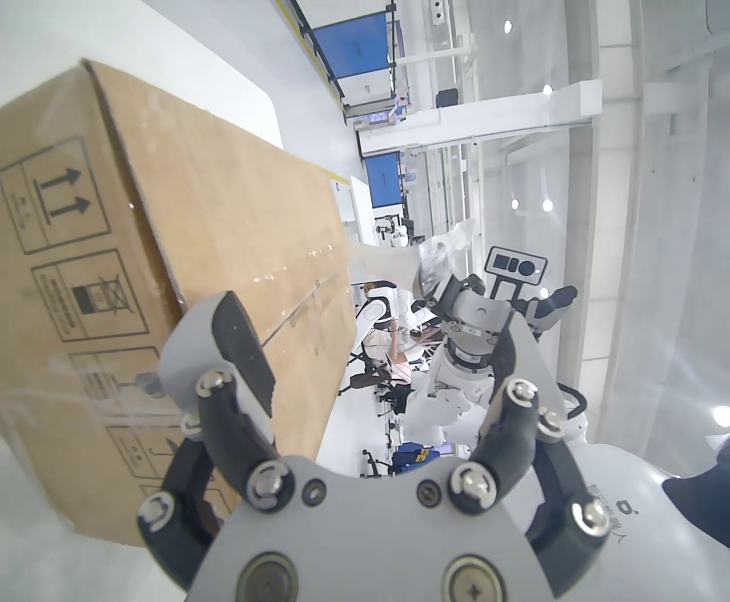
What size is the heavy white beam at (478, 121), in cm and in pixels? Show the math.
True span ≈ 385.4 cm
Endpoints: (360, 144), (602, 98)
Span in pixels = sqrt((602 - 360)^2 + (144 - 98)^2) = 246 px
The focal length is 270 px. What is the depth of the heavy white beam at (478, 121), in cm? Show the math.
Distance from the camera = focal length * true span / span in pixels = 270 * 385.4 / 246 = 423.0 cm
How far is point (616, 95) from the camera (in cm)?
319.7
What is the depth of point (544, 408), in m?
0.082
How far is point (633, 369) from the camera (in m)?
4.171
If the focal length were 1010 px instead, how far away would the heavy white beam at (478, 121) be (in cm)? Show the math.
Distance from the camera = focal length * true span / span in pixels = 1010 * 385.4 / 246 = 1582.3 cm
